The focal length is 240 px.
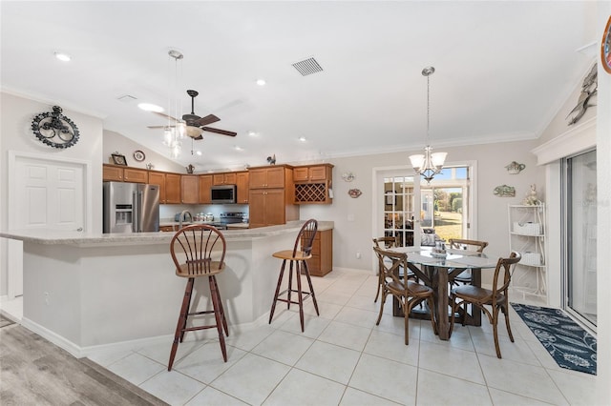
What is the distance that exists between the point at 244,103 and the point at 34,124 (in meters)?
3.09

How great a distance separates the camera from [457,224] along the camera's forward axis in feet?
24.4

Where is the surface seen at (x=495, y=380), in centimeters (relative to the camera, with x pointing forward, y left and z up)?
(185, -145, -135)

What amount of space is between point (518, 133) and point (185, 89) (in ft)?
16.2

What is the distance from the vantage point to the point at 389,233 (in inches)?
190

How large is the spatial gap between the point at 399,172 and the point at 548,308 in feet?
9.27

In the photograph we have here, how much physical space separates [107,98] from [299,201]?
145 inches

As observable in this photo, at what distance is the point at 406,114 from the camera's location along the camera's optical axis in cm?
359

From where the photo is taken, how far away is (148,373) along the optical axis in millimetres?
1933

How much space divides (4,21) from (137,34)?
1.29 m

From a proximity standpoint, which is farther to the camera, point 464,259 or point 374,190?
point 374,190

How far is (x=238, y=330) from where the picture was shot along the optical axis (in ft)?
8.39

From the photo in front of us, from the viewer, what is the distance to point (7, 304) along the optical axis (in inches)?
126

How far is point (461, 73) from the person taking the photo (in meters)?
2.71

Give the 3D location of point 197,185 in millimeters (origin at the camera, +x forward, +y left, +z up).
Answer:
(6445, 2865, 467)

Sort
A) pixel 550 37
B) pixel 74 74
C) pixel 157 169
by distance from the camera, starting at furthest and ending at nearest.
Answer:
pixel 157 169
pixel 74 74
pixel 550 37

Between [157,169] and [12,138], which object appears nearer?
[12,138]

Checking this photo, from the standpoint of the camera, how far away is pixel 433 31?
2195 mm

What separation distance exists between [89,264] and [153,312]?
2.28ft

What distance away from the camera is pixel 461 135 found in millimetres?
4020

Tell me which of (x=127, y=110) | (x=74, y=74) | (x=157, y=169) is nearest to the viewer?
(x=74, y=74)

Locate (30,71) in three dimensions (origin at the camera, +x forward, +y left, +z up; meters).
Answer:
(3.09, 3.49, 1.67)

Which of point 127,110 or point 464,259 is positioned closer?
point 464,259
